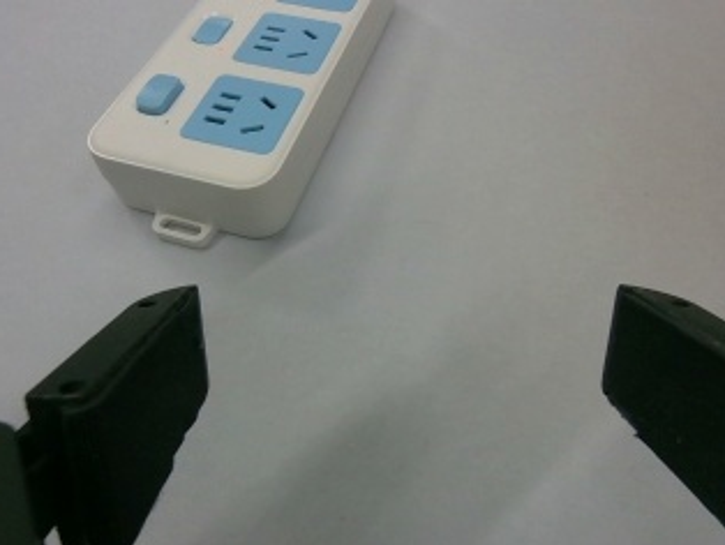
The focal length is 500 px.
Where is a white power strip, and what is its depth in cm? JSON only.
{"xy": [208, 139], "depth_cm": 16.6}
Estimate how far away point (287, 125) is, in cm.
17.0
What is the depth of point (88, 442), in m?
0.062
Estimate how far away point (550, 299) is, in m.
0.165
